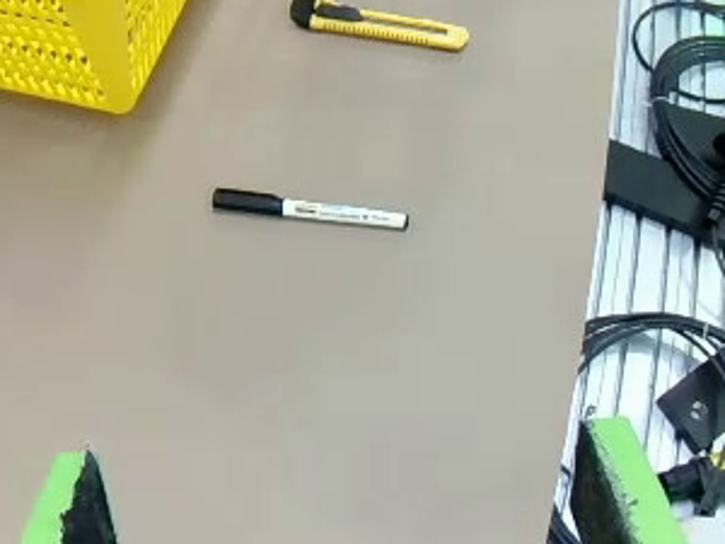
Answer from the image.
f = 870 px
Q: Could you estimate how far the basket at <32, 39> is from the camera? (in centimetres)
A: 54.2
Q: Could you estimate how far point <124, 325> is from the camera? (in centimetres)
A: 56.4
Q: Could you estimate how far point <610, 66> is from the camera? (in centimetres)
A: 69.2
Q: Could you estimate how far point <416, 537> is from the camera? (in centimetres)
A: 51.6
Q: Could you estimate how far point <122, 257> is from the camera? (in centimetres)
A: 58.6
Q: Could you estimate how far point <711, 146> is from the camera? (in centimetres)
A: 80.7
